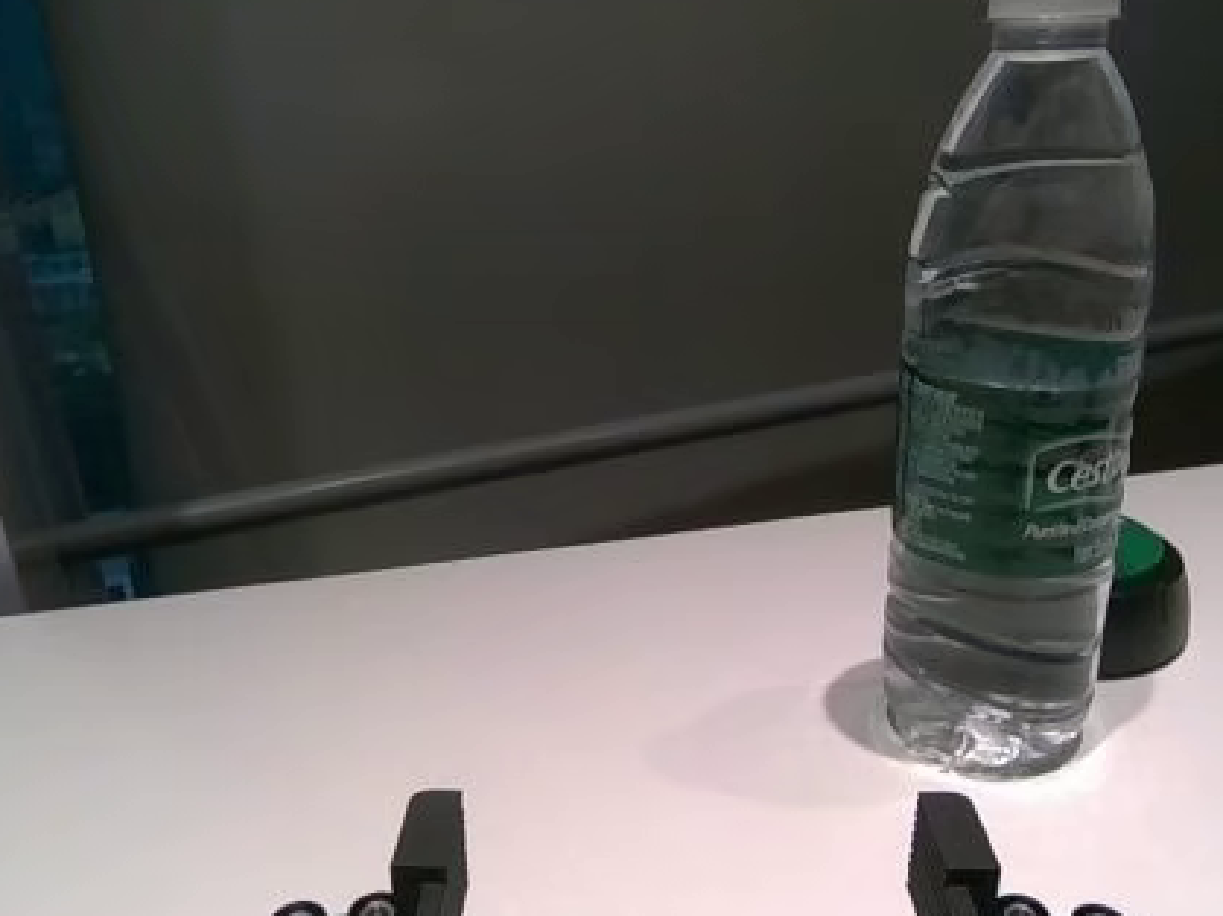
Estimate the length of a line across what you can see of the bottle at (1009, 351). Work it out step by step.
Real span ~ 5.9 cm
Endpoints: (902, 345), (1141, 360)
Span in the image = sqrt((1141 - 902)**2 + (360 - 345)**2) = 239 px
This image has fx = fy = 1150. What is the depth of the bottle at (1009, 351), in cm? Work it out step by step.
Depth = focal length * real span / span in the image = 1150 * 5.9 / 239 = 28.4 cm
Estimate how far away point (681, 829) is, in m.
0.326
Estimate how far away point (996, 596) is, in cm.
30.0
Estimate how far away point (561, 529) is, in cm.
100.1
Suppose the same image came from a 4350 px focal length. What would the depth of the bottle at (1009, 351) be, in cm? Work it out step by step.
Depth = focal length * real span / span in the image = 4350 * 5.9 / 239 = 107.4 cm
